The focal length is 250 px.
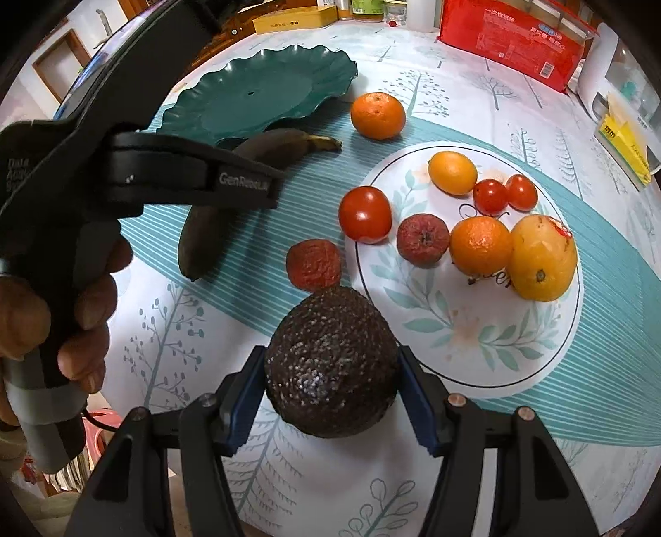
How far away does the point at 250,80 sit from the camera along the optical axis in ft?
0.786

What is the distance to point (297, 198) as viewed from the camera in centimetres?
17.5

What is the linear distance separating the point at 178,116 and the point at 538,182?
0.401m

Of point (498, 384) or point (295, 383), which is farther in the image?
point (498, 384)

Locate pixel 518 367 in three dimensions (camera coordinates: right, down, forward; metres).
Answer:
(0.120, 0.053, 0.123)

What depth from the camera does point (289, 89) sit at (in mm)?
219

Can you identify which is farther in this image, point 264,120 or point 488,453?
point 264,120

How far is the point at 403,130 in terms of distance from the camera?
7.42 inches

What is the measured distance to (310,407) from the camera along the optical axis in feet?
0.280

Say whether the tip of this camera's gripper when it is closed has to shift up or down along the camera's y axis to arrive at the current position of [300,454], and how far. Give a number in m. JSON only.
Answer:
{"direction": "down", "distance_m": 0.063}

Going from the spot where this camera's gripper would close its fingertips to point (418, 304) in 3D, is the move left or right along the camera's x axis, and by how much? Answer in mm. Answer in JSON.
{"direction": "right", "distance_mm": 50}

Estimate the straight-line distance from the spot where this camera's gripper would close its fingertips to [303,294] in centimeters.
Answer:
4.2

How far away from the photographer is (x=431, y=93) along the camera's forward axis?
20.8 centimetres

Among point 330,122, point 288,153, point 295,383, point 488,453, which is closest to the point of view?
point 295,383

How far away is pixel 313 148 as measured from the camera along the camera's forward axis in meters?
0.182

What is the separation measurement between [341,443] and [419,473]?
0.052 m

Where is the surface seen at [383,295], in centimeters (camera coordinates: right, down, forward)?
(3.0, 0.7, 14.7)

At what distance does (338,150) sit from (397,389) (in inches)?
6.99

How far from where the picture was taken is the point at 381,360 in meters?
0.095

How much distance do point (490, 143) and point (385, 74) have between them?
0.522 feet

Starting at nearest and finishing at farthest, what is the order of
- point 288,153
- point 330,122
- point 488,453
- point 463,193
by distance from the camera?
point 488,453 → point 463,193 → point 288,153 → point 330,122

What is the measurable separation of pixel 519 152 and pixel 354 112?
0.553 feet

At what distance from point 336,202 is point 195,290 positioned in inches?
4.64

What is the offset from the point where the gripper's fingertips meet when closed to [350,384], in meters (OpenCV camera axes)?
(0.006, 0.000, -0.042)

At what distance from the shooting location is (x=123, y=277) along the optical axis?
17.4 centimetres

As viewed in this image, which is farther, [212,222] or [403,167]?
[403,167]

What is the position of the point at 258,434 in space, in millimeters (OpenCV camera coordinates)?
(-44, 91, 129)
